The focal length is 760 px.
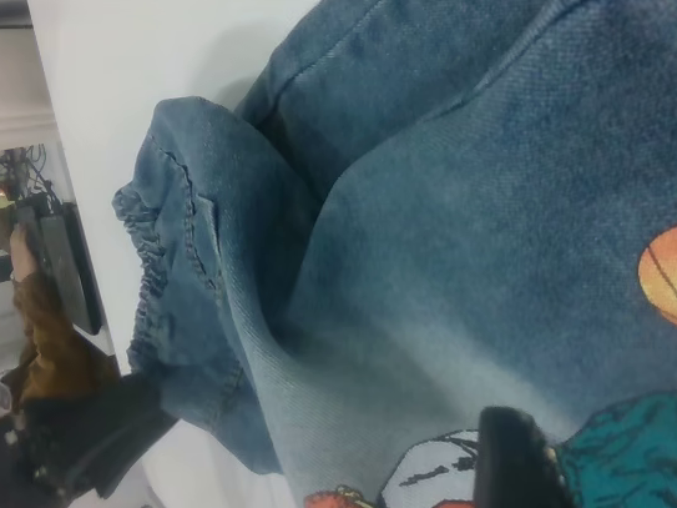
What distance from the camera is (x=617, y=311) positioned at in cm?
16.7

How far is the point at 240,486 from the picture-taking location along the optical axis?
0.557 meters

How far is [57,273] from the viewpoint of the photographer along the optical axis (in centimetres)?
174.9

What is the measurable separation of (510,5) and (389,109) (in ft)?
0.212

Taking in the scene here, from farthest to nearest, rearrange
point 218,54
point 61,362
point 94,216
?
point 61,362, point 94,216, point 218,54

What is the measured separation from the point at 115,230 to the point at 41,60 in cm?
20.8

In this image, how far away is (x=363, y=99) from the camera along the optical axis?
0.261 metres

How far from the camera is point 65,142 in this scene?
77.5cm

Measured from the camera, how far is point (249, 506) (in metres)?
0.549

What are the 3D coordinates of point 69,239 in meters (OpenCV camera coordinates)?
(-0.565, -0.031, 1.598)

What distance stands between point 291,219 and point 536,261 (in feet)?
0.414

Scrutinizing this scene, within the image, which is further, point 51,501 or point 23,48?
point 23,48

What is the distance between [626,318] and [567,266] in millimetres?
17

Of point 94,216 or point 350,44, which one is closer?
point 350,44

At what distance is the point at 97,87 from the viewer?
60.7 centimetres

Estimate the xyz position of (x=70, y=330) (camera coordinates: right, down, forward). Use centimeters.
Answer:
(-63.2, 18.0, 179.6)

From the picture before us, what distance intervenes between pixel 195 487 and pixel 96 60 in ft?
1.229

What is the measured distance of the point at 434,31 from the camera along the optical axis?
22.2 centimetres

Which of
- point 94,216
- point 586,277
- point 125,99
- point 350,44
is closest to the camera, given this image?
point 586,277

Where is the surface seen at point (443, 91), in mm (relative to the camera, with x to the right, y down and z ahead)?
(31, -48, 227)

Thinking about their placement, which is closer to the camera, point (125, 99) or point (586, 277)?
point (586, 277)

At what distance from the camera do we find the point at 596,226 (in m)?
0.165

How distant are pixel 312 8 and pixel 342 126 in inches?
2.07
